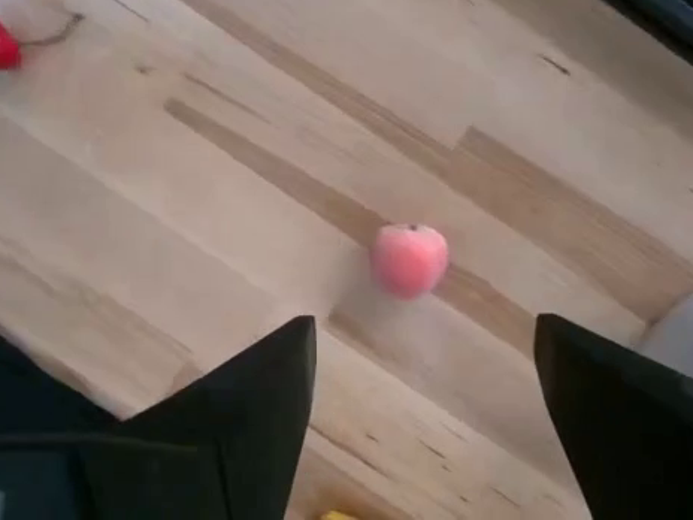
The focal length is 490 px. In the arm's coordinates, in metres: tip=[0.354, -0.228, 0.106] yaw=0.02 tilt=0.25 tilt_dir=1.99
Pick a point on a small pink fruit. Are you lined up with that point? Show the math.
Small pink fruit: at (408, 262)
Spot straight below the gripper: (432, 268)
Gap right in the picture ≈ -0.010 m
Gap up in the picture ≈ 0.002 m
Picture right, in the arm's axes = (cos(yaw), sin(yaw)) = (cos(0.02), sin(0.02)) = (1.000, 0.020)
Picture up, in the arm's axes = (-sin(yaw), cos(yaw)) = (-0.020, 1.000)
Move = gap right × picture right + gap up × picture up = -0.010 × (1.000, 0.020) + 0.002 × (-0.020, 1.000) = (-0.010, 0.002) m
Goal = tip + move = (0.354, -0.228) + (-0.010, 0.002) = (0.344, -0.226) m
Distance to move = √((-0.010)² + 0.002²) = 0.010 m
Lined up (within 0.02 m)? 0.010 < 0.02, so yes
